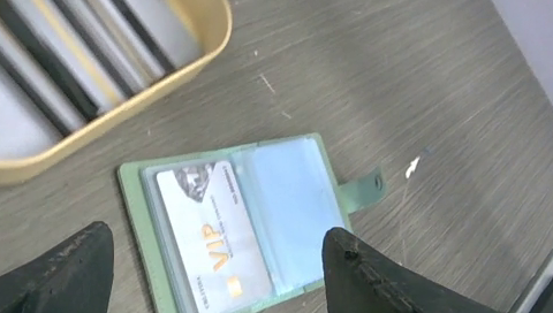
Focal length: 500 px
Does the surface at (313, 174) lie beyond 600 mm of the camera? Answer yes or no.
No.
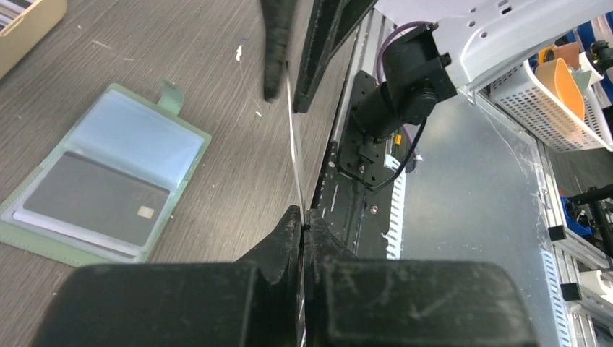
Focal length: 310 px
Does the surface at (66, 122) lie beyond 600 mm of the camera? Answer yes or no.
No.
